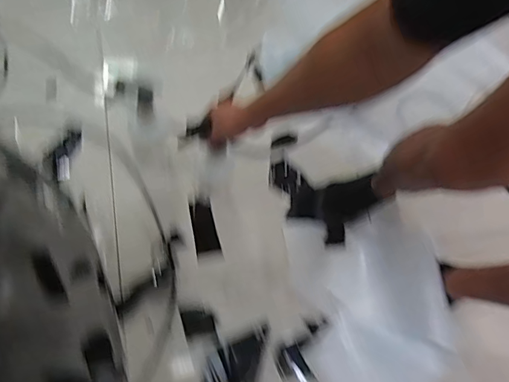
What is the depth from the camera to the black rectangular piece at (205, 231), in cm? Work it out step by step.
Opposite edges: (198, 200), (209, 253)
True size across the view ≈ 12.6 cm
Size in pixels = √((209 - 198)² + (253 - 200)²) = 54 px
Focal length ≈ 420 px
Distance from the camera = focal length · true size / size in pixels = 420 · 12.6 / 54 = 98.0 cm
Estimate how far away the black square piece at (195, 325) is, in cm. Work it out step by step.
Opposite edges: (182, 323), (215, 323)
True size across the view ≈ 7.3 cm
Size in pixels = 215 - 182 = 33 px
Distance from the camera = focal length · true size / size in pixels = 420 · 7.3 / 33 = 92.9 cm
